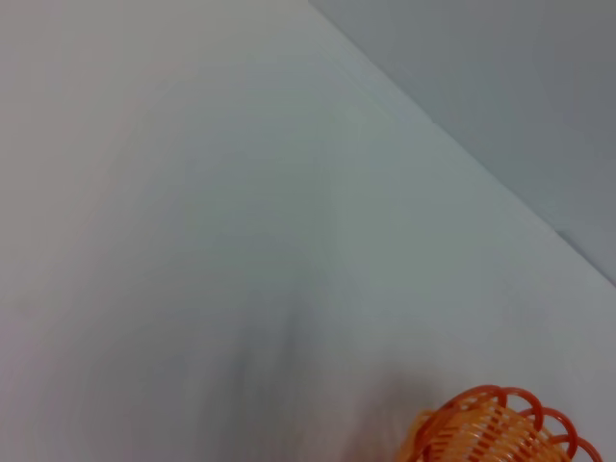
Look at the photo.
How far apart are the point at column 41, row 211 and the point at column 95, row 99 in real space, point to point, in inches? My estimate is 1.8 inches.
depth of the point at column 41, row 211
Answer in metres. I'd say 0.167 metres.
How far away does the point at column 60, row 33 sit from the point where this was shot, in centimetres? Approximately 19.3 centimetres.
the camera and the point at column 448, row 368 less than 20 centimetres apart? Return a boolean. false
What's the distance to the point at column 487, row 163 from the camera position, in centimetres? It's roughly 43.1 centimetres from the lens.
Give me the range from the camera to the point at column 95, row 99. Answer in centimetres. It's 19.4 centimetres away.
